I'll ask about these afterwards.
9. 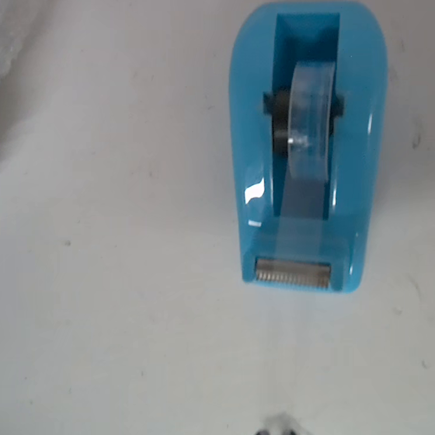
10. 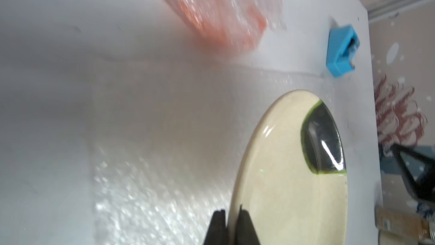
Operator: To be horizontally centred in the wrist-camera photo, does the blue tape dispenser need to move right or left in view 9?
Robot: Left
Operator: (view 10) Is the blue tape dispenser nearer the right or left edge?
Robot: Right
